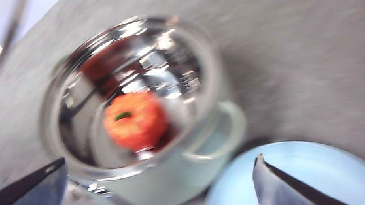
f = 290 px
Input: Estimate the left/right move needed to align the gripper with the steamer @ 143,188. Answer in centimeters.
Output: Left by 1.8cm.
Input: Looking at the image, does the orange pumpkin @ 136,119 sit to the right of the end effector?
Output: No.
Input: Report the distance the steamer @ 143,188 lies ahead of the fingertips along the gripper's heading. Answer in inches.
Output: 5.7in.
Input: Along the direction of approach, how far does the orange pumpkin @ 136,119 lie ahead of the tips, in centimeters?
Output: 21.7cm.
